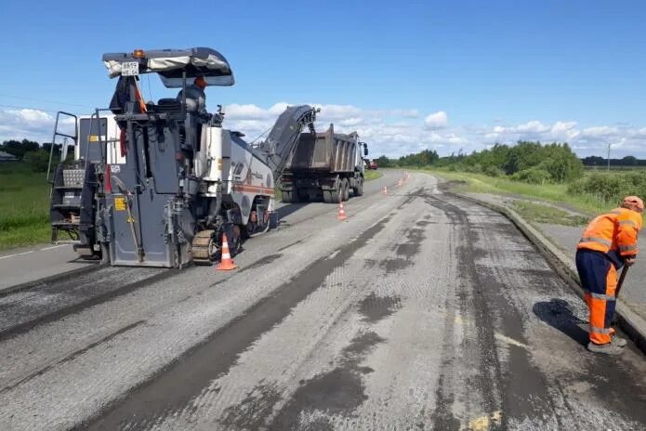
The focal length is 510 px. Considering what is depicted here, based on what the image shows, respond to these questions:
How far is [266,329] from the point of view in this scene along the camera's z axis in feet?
18.7

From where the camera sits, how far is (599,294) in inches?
199

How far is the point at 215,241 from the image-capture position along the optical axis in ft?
30.8

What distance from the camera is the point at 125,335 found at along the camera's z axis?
545 cm

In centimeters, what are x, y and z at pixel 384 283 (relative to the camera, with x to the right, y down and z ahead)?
(93, 104, 777)

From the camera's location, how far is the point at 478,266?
9.08 m

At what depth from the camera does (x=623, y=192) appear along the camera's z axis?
106 feet

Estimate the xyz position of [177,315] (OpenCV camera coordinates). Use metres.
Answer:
(-1.75, 1.20, 6.16)

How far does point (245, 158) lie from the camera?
1134 cm

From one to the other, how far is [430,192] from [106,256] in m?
25.6

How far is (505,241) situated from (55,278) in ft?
30.5

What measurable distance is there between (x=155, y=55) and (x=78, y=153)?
101 inches

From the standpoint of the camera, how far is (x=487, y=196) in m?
26.8

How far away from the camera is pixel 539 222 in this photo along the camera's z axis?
15047 millimetres

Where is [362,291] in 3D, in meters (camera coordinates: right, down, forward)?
(0.56, 1.08, 7.32)

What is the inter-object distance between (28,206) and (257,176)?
9644 millimetres

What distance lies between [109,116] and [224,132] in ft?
6.75

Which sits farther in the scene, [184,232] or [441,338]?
[184,232]

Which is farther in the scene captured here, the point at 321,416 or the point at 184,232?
the point at 184,232

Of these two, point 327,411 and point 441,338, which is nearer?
point 327,411

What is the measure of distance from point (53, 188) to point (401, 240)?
7378mm

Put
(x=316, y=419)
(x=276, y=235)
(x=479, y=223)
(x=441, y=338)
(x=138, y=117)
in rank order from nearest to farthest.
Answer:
(x=316, y=419) → (x=441, y=338) → (x=138, y=117) → (x=276, y=235) → (x=479, y=223)

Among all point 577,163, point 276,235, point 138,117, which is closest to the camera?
point 138,117
